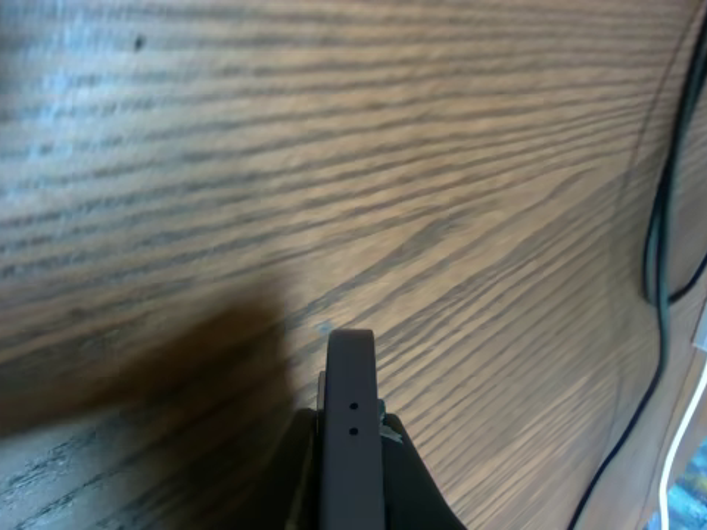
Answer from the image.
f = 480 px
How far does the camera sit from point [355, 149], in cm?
Around 10.3 centimetres.
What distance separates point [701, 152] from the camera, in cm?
26.4 centimetres.
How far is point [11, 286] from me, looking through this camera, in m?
0.069 metres.
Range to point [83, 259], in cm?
The camera is 7.5 centimetres from point [83, 259].
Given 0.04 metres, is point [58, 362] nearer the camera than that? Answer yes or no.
No.
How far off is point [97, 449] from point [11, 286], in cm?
Close to 3.5 centimetres.
